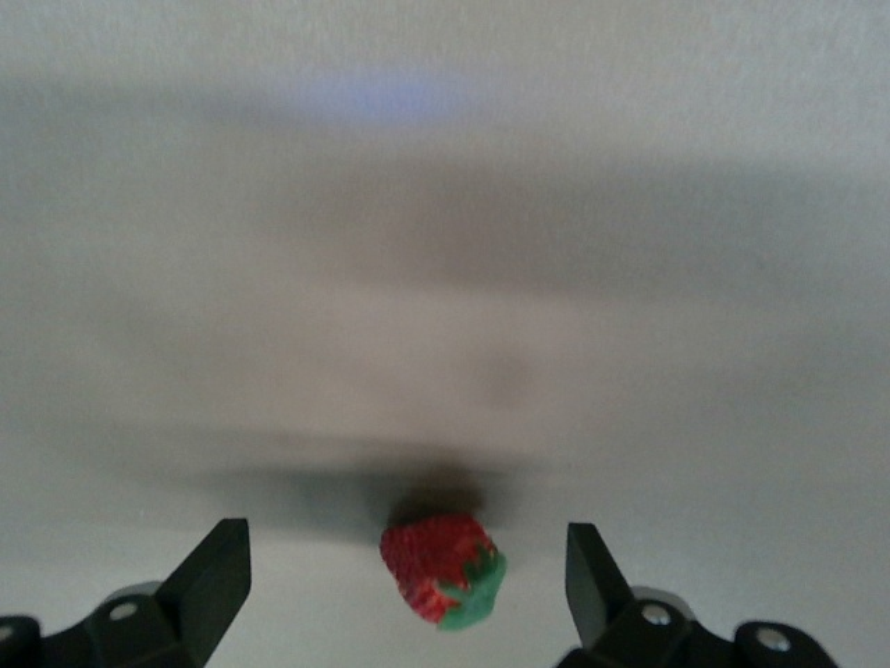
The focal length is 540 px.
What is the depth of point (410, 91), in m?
0.119
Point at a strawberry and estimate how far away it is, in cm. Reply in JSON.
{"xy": [442, 560], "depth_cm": 15.0}
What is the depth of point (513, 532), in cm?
17.3
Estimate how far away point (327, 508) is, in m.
0.166
